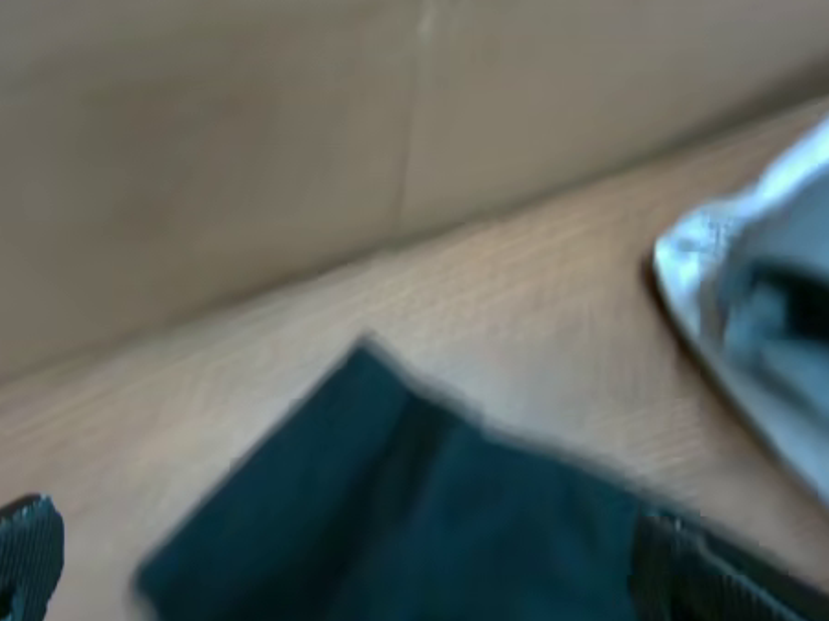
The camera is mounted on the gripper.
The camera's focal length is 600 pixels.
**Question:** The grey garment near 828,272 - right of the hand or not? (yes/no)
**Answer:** yes

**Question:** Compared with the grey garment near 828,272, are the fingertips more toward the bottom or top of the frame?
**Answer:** bottom

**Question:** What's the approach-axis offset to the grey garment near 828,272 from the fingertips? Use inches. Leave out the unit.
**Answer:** 5.3

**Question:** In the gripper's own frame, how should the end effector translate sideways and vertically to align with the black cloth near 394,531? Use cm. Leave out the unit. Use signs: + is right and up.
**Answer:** 2.1, -13.4

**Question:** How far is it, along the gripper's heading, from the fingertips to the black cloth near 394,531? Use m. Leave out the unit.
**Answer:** 0.130

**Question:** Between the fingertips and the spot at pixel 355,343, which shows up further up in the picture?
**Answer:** the spot at pixel 355,343

